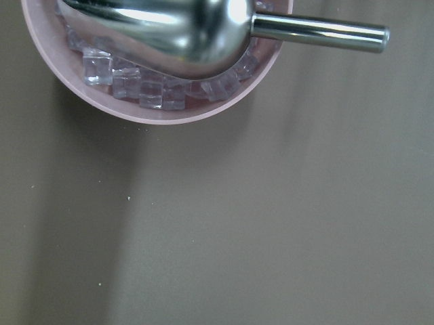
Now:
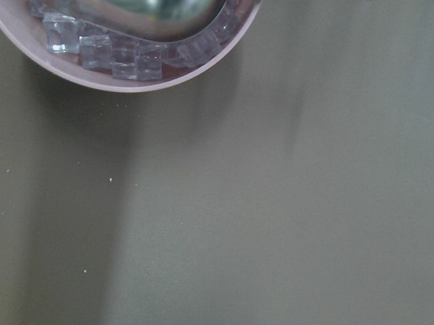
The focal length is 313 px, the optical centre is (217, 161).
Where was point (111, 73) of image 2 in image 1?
[138, 102]
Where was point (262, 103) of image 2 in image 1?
[272, 132]
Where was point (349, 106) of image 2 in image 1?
[352, 137]
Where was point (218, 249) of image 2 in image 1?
[226, 267]
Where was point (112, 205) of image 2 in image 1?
[128, 222]
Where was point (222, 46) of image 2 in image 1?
[241, 83]
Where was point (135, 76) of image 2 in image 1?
[160, 106]
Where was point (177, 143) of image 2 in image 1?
[192, 166]
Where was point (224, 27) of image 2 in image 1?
[244, 66]
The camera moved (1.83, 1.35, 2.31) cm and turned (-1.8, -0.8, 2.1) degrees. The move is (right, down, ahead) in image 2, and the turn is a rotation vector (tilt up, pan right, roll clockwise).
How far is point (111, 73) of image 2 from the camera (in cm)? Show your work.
In image 1: (138, 102)
Lens distortion: small
Without the rotation = (138, 102) rotated by (1.8, 0.8, -2.1) degrees = (140, 95)
Parallax in x = 140 − 111 = 29 px
Pixels from centre = 140 − 217 = -77 px
Depth = (focal length × move right − pixels from centre × move ahead) ÷ parallax = (313 × 1.83 − (-77) × 2.31) ÷ 29 = (572.79 − (-177.87)) ÷ 29 = 750.66 ÷ 29 = 25.9 cm
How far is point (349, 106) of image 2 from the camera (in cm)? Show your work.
In image 1: (352, 137)
Lens distortion: small
Without the rotation = (352, 137) rotated by (1.8, 0.8, -2.1) degrees = (356, 122)
Parallax in y = 122 − 106 = 16 px
Pixels from centre = 122 − 161 = -39 px
Depth = (focal length × move down − pixels from centre × move ahead) ÷ parallax = (313 × 1.35 − (-39) × 2.31) ÷ 16 = (422.55 − (-90.09)) ÷ 16 = 512.64 ÷ 16 = 32.0 cm
